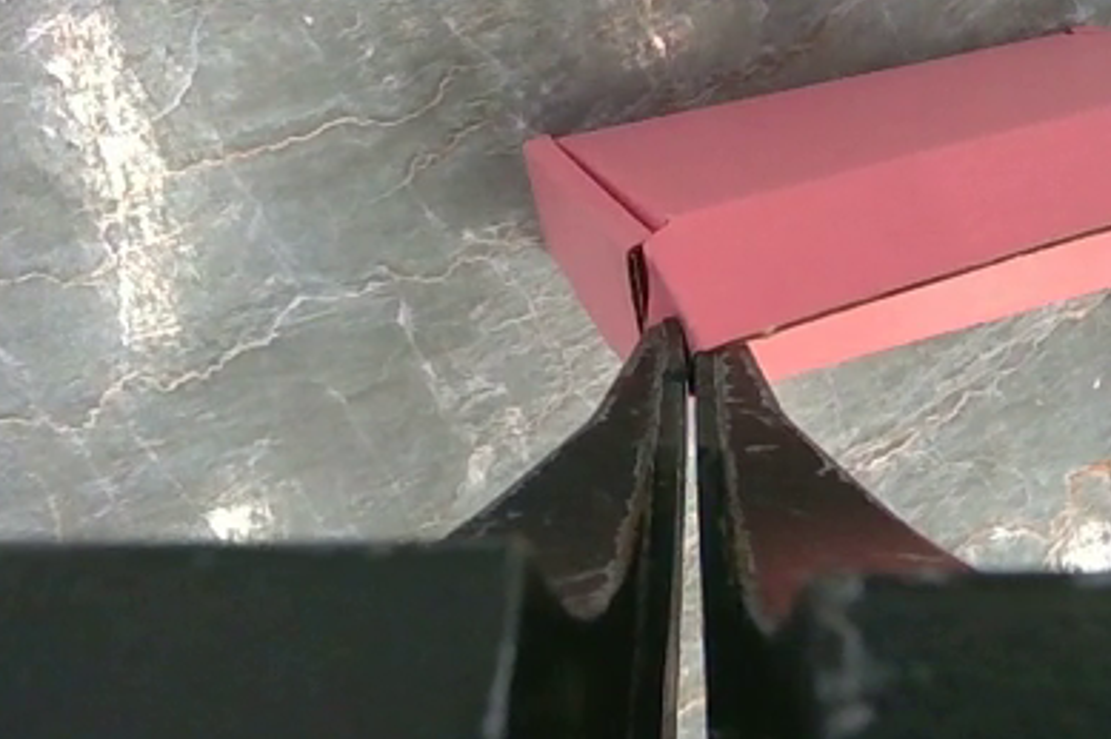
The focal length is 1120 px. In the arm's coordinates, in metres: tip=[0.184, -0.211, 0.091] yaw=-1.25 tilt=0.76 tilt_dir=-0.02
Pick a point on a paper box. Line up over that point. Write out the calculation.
Paper box: at (838, 221)
Going straight down, the gripper lands at: (621, 292)
Gap right in the picture ≈ 0.021 m
Gap up in the picture ≈ 0.017 m
Picture right, in the arm's axes = (cos(yaw), sin(yaw)) = (cos(-1.25), sin(-1.25)) = (0.315, -0.949)
Picture up, in the arm's axes = (-sin(yaw), cos(yaw)) = (0.949, 0.315)
Move = gap right * picture right + gap up * picture up = 0.021 * (0.315, -0.949) + 0.017 * (0.949, 0.315) = (0.023, -0.015) m
Target = tip + move = (0.184, -0.211) + (0.023, -0.015) = (0.207, -0.226) m
Length of the move = sqrt(0.023^2 + (-0.015)^2) = 0.027 m
Already lined up (within 0.02 m)? 0.027 >= 0.02, so no
